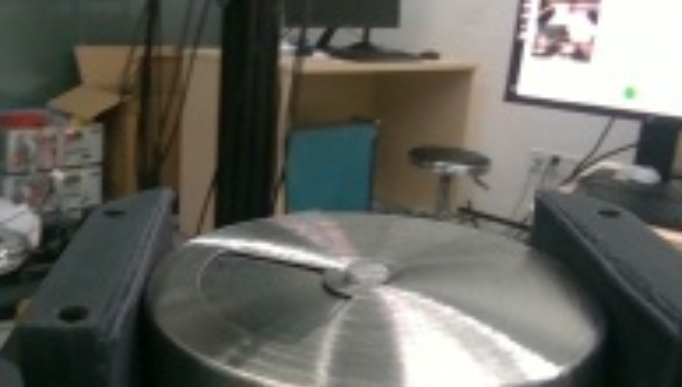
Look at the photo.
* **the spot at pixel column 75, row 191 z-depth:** 3.60 metres
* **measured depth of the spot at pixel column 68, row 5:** 3.85 metres
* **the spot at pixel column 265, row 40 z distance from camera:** 1.23 metres
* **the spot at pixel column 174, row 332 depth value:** 0.08 metres
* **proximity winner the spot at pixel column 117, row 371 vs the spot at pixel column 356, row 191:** the spot at pixel column 117, row 371
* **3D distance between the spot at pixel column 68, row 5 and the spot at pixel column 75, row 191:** 1.00 metres
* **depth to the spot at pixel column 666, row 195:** 1.61 metres
